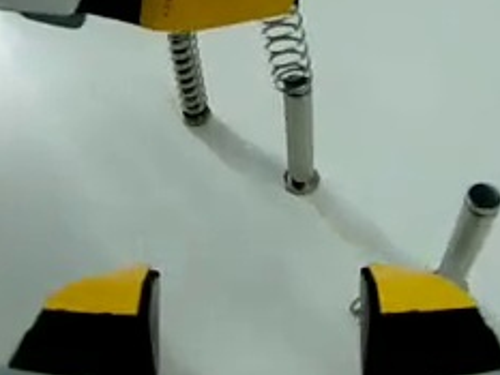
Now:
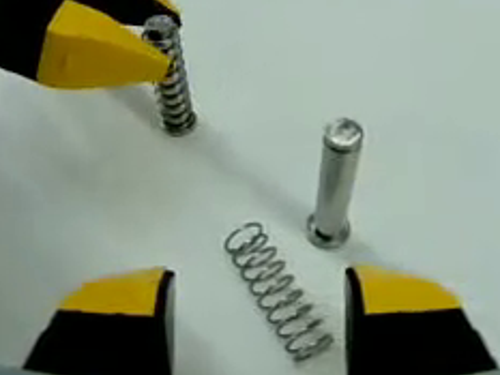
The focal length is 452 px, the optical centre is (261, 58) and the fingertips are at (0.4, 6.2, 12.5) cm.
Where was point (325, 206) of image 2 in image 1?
[451, 264]
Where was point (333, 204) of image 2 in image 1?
[460, 263]
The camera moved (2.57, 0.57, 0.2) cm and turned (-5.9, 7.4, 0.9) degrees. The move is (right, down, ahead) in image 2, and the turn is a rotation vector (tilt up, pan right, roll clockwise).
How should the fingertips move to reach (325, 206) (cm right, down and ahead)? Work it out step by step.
In image 1: (451, 264)
Lens distortion: too large to triangulate
Depth by eye: about 14.3 cm
Right of the camera: about 2.1 cm
Down from the camera: about 4.9 cm
From the fingertips = (right, down, depth) - fingertips = (2.1, 4.9, 14.3) - (0.4, 6.2, 12.5) = (1.7, -1.3, 1.8) cm
If I closed now, would that point be between the fingertips? no
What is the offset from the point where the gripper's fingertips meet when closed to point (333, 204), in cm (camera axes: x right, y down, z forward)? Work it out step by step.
In image 1: (460, 263)
Lens distortion: too large to triangulate
Depth by eye: about 14.1 cm
Right of the camera: about 2.3 cm
Down from the camera: about 4.8 cm
From the fingertips = (right, down, depth) - fingertips = (2.3, 4.8, 14.1) - (0.4, 6.2, 12.5) = (1.9, -1.4, 1.6) cm
If I closed now, would that point be between the fingertips? no
